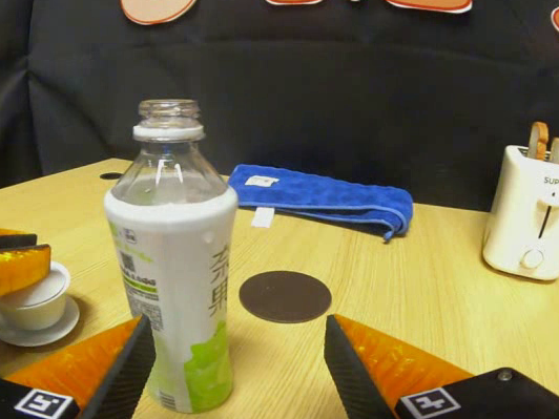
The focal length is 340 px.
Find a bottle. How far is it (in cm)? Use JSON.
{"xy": [171, 202], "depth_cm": 12.6}
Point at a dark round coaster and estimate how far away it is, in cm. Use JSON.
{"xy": [283, 296], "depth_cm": 31.0}
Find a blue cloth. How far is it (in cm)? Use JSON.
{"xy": [311, 196], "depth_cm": 50.7}
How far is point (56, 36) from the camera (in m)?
0.731
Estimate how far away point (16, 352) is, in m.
0.202
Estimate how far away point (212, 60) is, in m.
0.594
